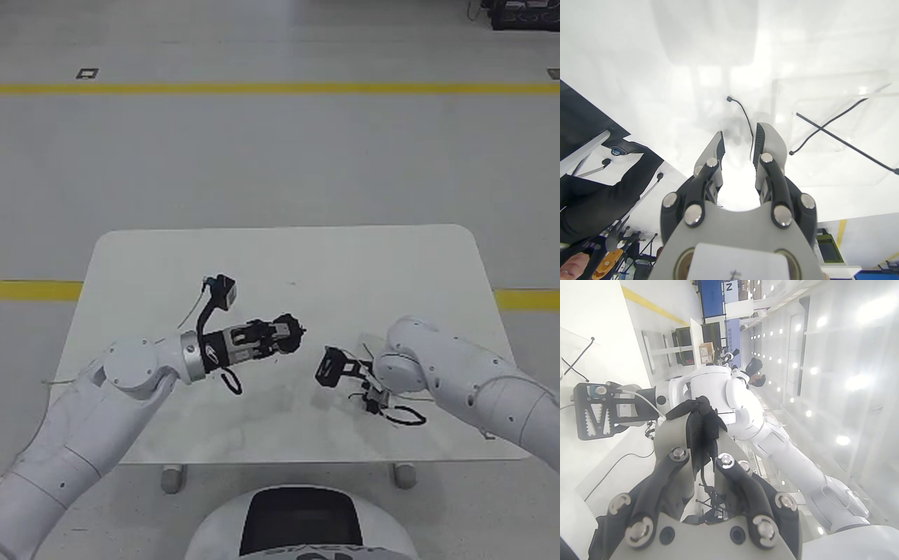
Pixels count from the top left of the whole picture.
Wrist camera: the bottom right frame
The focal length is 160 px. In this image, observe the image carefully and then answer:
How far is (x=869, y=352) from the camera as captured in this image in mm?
4154

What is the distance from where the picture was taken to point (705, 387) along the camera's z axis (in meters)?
0.260

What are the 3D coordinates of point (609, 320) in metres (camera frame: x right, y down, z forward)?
(-0.306, -0.252, 0.375)

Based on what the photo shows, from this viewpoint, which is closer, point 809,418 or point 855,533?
point 855,533

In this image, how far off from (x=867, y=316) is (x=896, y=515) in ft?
14.130

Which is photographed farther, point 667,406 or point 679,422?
point 667,406

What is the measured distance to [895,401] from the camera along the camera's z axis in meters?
3.842

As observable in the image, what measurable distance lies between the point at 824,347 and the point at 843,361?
75.9 cm

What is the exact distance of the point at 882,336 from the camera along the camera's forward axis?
3927mm

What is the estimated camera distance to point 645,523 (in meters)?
0.058

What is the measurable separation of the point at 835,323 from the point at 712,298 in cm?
360.4

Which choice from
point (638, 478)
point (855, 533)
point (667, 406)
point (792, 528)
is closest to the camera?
point (792, 528)

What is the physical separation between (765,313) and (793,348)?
1661 millimetres

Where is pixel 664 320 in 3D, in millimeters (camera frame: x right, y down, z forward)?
(-1042, -1575, 2470)

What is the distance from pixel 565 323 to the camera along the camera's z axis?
0.845ft

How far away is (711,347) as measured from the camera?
212.0 cm

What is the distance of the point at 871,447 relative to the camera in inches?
168.41

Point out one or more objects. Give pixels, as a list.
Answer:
- tie (565,408)
